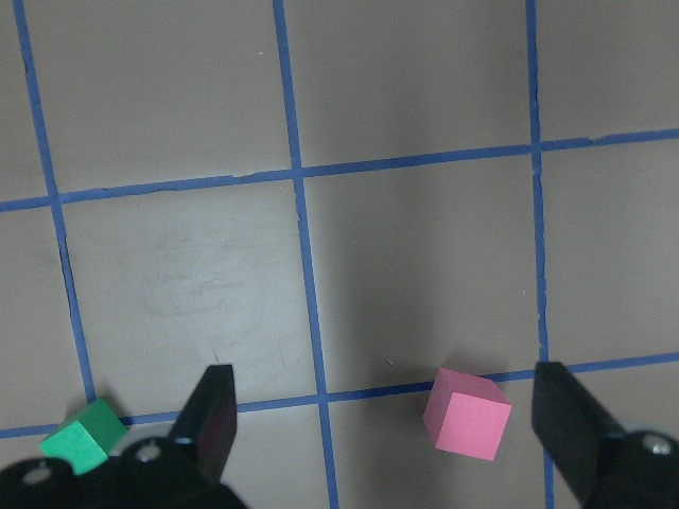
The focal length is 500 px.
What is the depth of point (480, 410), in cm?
47.4
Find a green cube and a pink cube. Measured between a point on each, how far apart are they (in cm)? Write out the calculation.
Green cube: at (83, 440), depth ≈ 47.1 cm
Pink cube: at (468, 410), depth ≈ 47.3 cm
Offset in the image plane ≈ 36.8 cm
Depth offset = 47.3 - 47.1 = 0.2 cm
Straight-line distance = sqrt(offset in the image plane^2 + depth offset^2) = sqrt(36.8^2 + 0.2^2) = 36.8 cm
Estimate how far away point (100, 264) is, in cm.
49.7
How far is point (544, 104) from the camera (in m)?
0.490
